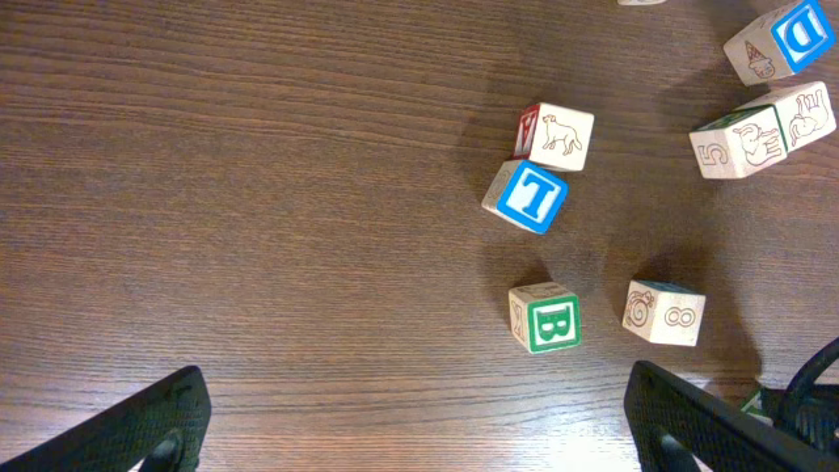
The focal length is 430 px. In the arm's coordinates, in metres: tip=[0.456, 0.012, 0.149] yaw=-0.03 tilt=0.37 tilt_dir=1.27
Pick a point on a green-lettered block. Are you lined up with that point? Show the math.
Green-lettered block: pixel (546, 327)
Going straight down, the gripper lands at: (393, 267)
Gap right in the picture ≈ 0.083 m
Gap up in the picture ≈ -0.030 m
Picture right, in the arm's axes = (cos(yaw), sin(yaw)) = (cos(-0.03), sin(-0.03)) = (1.000, -0.030)
Picture up, in the arm's axes = (-sin(yaw), cos(yaw)) = (0.030, 1.000)
Move = gap right · picture right + gap up · picture up = 0.083 · (1.000, -0.030) + (-0.030) · (0.030, 1.000) = (0.082, -0.032) m
Goal = tip + move = (0.456, 0.012) + (0.082, -0.032) = (0.538, -0.020) m
Distance to move = √(0.082² + (-0.032)²) = 0.088 m
Lined up (within 0.02 m)? 0.088 ≥ 0.02, so no
